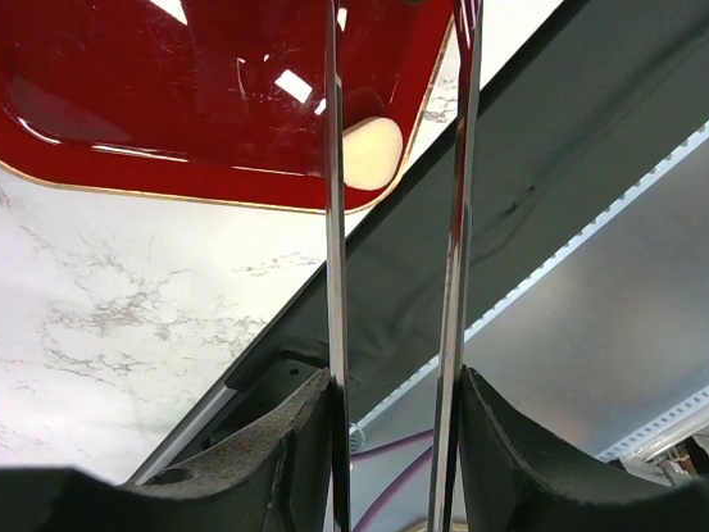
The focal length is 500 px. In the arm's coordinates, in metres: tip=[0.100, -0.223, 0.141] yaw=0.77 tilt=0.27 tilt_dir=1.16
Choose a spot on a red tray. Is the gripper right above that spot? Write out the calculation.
Red tray: pixel (189, 99)
Going straight down, the gripper lands at: (327, 163)
Error right in the picture ~ -0.054 m
Error up in the picture ~ 0.037 m
Picture right, in the arm's axes = (cos(yaw), sin(yaw)) = (cos(0.77), sin(0.77)) = (0.718, 0.696)
Picture up, in the arm's axes = (-sin(yaw), cos(yaw)) = (-0.696, 0.718)
Move = error right * picture right + error up * picture up = -0.054 * (0.718, 0.696) + 0.037 * (-0.696, 0.718) = (-0.065, -0.011) m
New position = tip + move = (0.100, -0.223) + (-0.065, -0.011) = (0.035, -0.234) m
Distance to move = sqrt((-0.065)**2 + (-0.011)**2) = 0.066 m
Lined up (within 0.02 m)? 0.066 >= 0.02, so no
